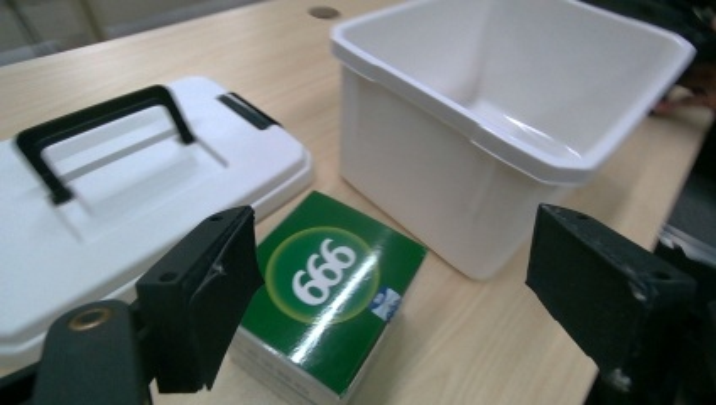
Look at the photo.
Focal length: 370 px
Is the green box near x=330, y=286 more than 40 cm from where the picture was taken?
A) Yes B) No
B)
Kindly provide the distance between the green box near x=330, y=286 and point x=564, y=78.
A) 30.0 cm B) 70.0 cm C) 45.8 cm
A)
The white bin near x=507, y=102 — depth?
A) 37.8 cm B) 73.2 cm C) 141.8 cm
A)
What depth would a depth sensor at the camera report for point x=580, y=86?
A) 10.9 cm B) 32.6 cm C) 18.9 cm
B)
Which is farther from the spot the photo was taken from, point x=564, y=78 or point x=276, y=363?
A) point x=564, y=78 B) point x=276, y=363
A)
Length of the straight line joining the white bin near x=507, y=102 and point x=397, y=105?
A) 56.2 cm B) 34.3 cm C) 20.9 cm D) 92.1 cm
C)
